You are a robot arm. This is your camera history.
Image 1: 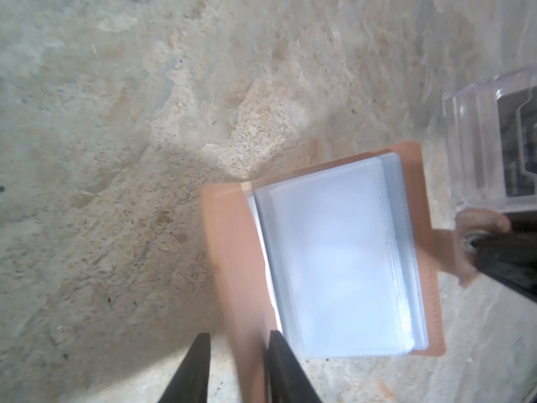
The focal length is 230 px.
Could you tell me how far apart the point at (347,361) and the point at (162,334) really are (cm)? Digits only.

13.7

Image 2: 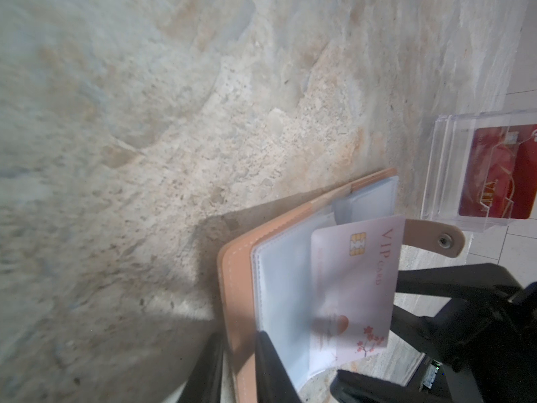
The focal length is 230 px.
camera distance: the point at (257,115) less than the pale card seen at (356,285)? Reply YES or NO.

YES

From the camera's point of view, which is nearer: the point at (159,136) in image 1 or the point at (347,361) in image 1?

point at (159,136) in image 1

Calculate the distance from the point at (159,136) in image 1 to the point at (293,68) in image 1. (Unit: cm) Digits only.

9.5

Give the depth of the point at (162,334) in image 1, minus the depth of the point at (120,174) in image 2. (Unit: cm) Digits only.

4.4

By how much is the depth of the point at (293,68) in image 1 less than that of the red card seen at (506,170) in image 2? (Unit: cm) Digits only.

9.8

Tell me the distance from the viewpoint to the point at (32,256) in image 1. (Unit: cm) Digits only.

7.7

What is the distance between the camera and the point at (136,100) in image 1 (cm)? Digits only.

10.0

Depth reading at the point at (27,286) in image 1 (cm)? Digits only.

7.6

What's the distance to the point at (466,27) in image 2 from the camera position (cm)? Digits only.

25.5

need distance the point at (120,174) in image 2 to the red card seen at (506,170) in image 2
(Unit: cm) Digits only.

32.5

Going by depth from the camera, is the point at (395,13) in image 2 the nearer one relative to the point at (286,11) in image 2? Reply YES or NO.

NO

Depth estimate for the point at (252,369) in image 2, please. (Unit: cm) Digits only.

9.2

